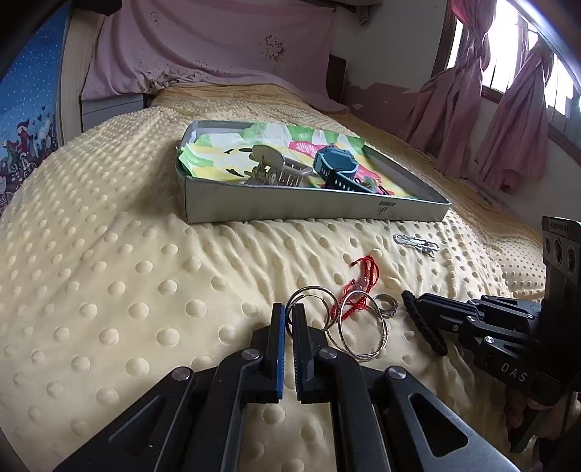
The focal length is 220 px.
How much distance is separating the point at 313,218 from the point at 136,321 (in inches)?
6.06

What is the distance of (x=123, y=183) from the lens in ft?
0.560

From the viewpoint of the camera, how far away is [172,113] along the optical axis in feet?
1.445

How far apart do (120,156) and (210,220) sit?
0.190 m

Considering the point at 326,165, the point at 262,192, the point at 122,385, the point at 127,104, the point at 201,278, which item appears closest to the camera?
the point at 122,385

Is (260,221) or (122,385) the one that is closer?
(122,385)

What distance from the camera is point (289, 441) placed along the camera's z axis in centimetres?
7.6

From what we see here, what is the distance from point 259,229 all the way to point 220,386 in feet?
0.398

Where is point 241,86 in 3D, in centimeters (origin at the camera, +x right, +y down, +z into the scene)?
(-25.8, -93.2, 98.3)

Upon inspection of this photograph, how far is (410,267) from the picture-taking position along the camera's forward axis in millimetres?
183

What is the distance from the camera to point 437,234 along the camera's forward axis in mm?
247

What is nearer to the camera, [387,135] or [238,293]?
[238,293]

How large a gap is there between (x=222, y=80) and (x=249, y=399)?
4.639ft

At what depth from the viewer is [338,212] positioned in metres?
0.196

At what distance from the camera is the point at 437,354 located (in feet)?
0.389

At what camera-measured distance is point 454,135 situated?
28.62 inches

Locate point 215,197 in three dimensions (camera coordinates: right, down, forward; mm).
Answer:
(-49, -38, 145)

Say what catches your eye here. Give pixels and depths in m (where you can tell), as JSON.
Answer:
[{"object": "small silver ring", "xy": [386, 305]}, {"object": "bobbled yellow blanket", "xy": [127, 272], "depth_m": 0.106}, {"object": "silver hoop", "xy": [309, 305]}, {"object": "blue watch", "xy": [336, 165]}, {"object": "larger hoop", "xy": [360, 330]}]
